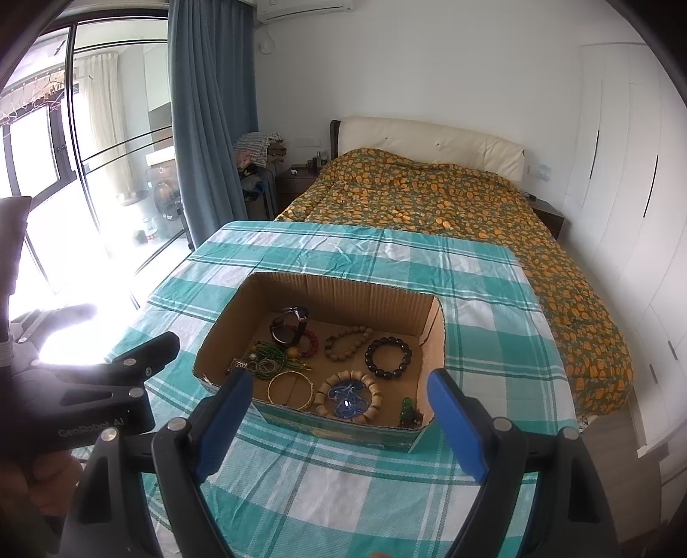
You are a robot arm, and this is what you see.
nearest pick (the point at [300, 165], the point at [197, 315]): the point at [197, 315]
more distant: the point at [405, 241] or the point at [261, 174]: the point at [261, 174]
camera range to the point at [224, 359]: 0.35 m
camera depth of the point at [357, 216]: 1.44 m
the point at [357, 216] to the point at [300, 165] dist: 1.35 m
